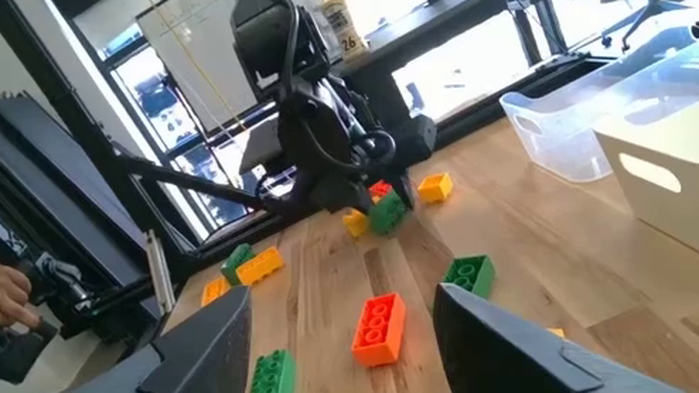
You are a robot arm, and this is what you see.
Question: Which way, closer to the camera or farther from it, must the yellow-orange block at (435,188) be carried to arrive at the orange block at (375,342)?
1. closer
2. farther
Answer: 1

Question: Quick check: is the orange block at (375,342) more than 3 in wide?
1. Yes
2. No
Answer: 2

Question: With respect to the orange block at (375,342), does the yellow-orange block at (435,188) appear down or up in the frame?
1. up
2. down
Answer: 1

